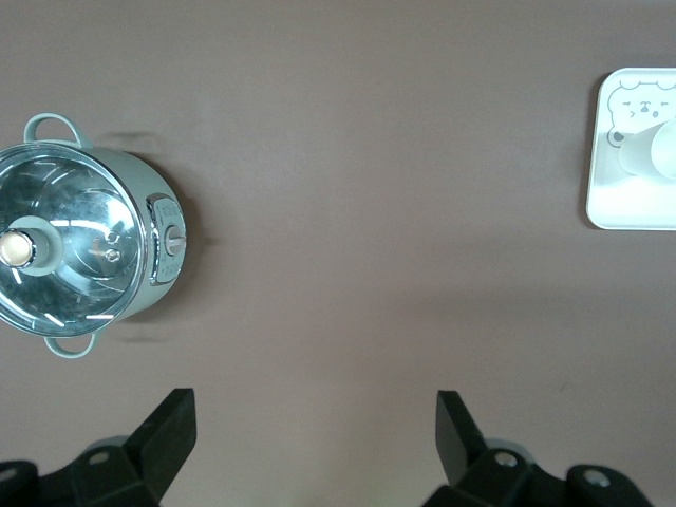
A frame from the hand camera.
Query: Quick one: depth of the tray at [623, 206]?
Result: It's 58.8 cm away.
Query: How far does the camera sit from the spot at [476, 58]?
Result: Somewhere near 57.2 cm.
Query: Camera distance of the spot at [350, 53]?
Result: 57.8 cm or so.
